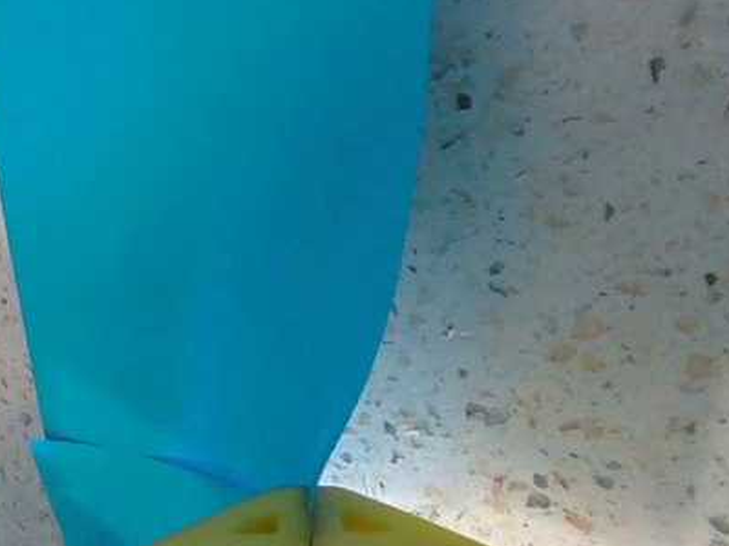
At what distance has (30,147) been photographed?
0.129 meters

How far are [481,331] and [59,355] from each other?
0.093 metres

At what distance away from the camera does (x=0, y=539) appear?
0.603 feet

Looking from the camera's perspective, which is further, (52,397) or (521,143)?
(52,397)

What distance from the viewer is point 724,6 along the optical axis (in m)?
0.076

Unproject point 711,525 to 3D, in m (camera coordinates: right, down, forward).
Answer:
(0.044, 0.032, 0.096)

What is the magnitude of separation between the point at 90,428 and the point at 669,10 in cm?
13.2

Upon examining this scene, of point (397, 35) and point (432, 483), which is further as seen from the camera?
point (432, 483)

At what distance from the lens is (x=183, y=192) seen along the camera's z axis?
11.6 cm

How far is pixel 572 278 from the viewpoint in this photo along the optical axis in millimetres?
93

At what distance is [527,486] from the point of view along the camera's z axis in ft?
0.347

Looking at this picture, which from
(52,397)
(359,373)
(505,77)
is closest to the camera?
(505,77)

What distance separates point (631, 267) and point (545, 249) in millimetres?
10

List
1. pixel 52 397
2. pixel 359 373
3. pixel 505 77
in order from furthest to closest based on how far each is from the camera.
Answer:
pixel 52 397 > pixel 359 373 > pixel 505 77

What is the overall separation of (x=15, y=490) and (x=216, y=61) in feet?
0.416

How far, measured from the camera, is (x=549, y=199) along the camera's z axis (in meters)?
0.091

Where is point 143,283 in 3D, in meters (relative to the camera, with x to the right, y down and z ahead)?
(-0.040, 0.002, 0.128)

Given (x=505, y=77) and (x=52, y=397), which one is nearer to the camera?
(x=505, y=77)

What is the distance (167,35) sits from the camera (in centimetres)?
10.7

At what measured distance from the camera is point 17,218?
5.37 inches

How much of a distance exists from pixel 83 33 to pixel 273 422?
74 mm

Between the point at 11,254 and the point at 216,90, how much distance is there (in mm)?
65

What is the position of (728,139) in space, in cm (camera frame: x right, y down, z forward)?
(3.9, -1.4, 8.0)
